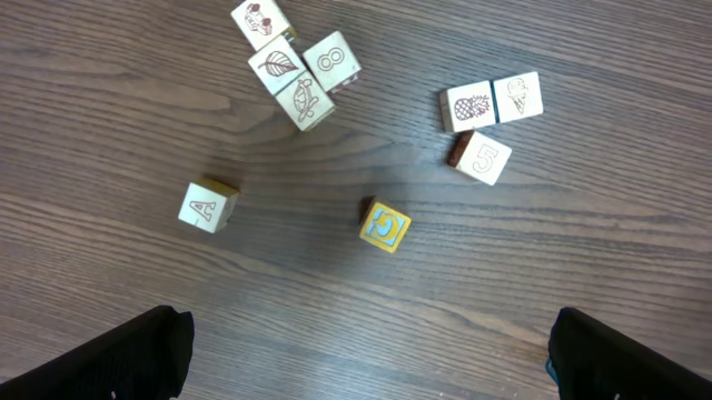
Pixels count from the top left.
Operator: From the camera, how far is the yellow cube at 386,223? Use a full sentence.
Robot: The yellow cube at 386,223 is at a depth of 26.5 centimetres.
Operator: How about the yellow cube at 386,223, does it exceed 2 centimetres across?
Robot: Yes.
